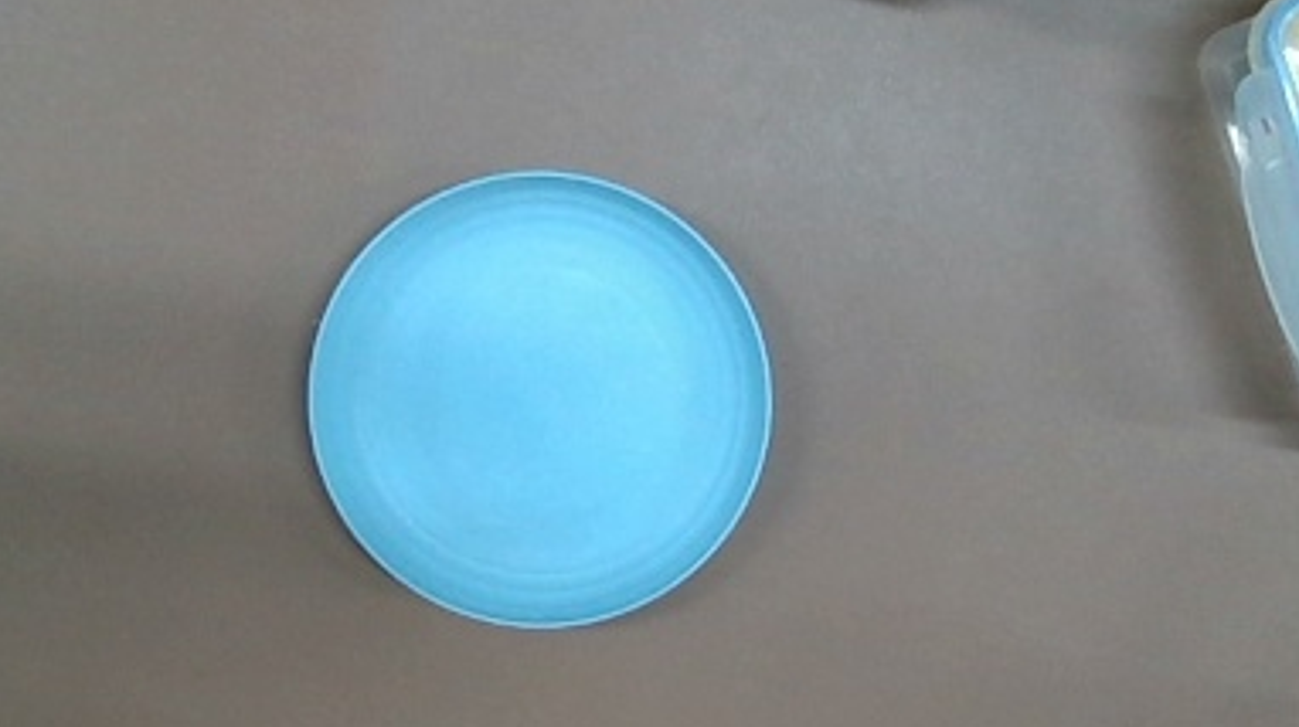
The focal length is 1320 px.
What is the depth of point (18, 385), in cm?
58.3
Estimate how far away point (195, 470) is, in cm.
59.1
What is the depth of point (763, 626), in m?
0.613
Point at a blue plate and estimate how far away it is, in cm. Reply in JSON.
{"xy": [535, 395], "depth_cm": 58.6}
